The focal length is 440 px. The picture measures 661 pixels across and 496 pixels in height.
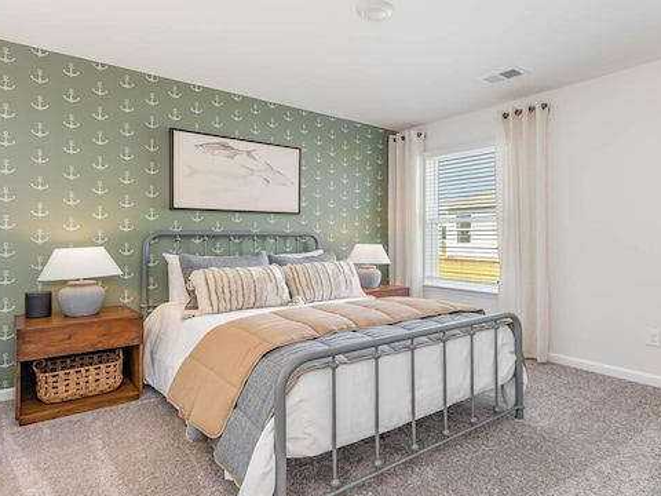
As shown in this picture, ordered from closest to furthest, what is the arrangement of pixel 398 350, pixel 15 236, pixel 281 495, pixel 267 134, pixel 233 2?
pixel 281 495 → pixel 398 350 → pixel 233 2 → pixel 15 236 → pixel 267 134

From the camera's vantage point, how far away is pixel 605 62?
306 centimetres

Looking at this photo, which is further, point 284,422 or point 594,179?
point 594,179

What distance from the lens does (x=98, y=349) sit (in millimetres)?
2843

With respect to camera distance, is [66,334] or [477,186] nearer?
[66,334]

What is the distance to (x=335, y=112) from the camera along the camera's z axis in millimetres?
4413

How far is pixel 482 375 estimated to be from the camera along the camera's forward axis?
2433mm

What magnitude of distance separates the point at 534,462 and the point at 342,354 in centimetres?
112

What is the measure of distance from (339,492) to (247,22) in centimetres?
256

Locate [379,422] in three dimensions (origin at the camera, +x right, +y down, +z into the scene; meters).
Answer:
(0.23, 0.80, 1.99)

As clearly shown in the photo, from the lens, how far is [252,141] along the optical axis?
3.97 meters

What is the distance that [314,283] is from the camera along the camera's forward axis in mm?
3420

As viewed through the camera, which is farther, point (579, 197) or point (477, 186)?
point (477, 186)

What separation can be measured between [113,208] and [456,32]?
2701 millimetres

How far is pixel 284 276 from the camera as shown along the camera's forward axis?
3403 mm

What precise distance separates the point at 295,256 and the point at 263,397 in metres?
2.12

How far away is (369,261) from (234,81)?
1994 millimetres

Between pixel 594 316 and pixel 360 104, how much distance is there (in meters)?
2.76

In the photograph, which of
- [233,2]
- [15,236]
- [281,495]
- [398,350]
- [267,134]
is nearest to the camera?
[281,495]

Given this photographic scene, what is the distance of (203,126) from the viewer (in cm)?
373

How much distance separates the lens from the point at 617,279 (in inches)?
129

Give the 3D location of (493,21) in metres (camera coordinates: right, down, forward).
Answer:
(0.97, -1.34, 2.53)

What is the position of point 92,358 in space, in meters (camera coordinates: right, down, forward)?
(-1.60, 0.75, 3.07)
